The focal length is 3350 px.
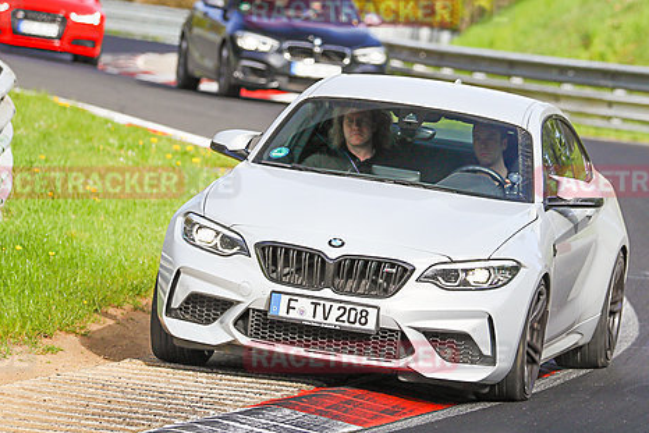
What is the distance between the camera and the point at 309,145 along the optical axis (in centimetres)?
1844

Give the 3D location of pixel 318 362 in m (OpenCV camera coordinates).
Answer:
(-0.03, 0.70, 16.05)

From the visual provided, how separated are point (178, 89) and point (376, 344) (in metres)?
34.7

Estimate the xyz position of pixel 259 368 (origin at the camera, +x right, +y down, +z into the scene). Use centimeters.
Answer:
(-33, 78, 1731)

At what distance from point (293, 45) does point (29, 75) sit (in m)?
4.09

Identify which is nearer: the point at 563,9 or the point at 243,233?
the point at 243,233

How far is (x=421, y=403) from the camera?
16.6 m

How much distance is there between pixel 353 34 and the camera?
4728cm

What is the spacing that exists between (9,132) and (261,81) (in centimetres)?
2051

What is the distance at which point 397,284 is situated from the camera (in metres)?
15.9

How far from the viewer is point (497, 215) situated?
674 inches

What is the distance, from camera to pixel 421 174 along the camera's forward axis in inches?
715

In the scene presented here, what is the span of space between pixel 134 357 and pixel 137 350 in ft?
1.80

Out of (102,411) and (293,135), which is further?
(293,135)

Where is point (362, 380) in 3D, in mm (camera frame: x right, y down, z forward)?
(198, 852, 17374)

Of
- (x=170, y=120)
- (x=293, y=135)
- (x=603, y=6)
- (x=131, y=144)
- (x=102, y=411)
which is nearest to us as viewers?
(x=102, y=411)

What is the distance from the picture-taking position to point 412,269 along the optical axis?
52.2 ft

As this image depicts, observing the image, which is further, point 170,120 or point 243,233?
point 170,120

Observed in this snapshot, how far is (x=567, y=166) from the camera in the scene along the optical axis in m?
19.7

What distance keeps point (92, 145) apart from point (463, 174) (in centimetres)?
1538

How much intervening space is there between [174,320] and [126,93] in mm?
30219

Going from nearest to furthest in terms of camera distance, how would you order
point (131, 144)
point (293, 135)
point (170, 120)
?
1. point (293, 135)
2. point (131, 144)
3. point (170, 120)

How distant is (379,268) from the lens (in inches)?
628
